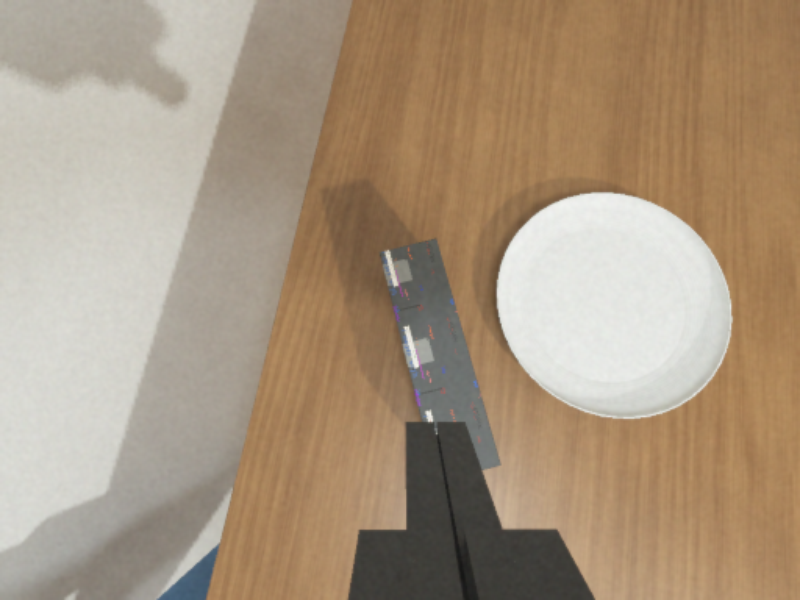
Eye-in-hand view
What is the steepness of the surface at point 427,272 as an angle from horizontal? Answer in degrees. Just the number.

0

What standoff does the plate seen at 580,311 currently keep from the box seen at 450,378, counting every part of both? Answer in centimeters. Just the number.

3.9

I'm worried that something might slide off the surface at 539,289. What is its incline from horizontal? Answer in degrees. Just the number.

0

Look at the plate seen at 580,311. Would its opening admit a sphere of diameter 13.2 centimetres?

yes

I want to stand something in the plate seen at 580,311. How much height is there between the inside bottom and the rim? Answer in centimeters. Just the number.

1.4

